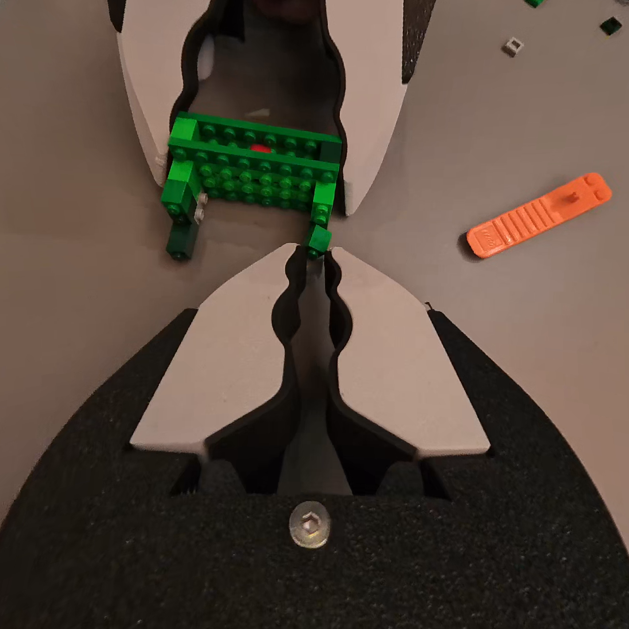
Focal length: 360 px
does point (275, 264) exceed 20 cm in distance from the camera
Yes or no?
No.
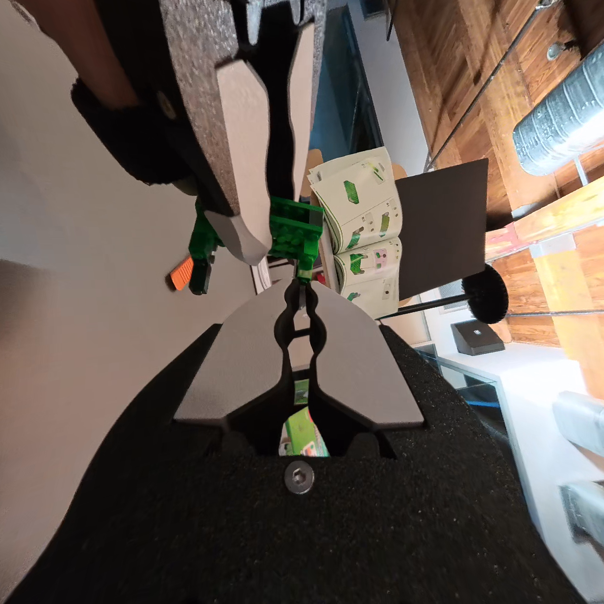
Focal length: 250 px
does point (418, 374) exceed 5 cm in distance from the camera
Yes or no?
Yes.
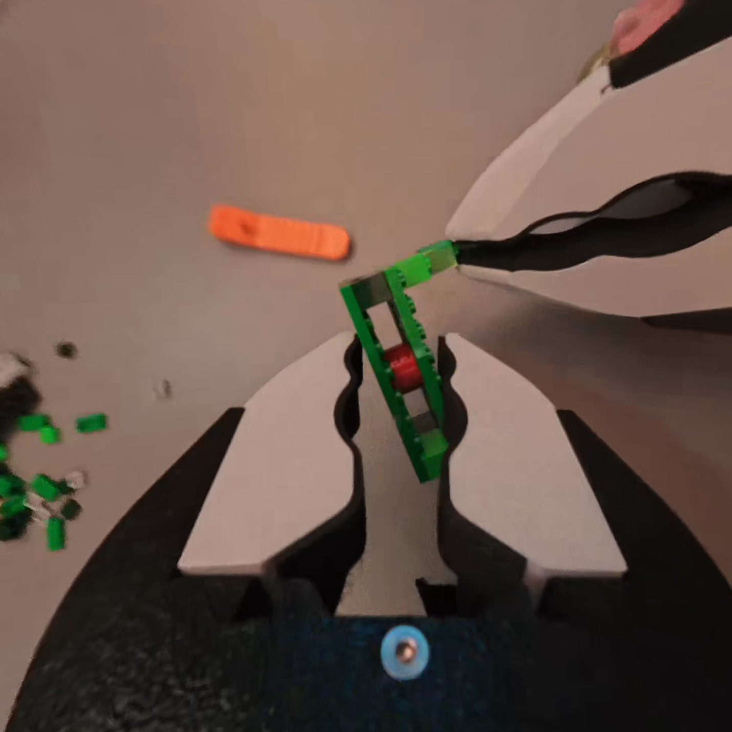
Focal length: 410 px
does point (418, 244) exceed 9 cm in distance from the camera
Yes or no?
Yes.
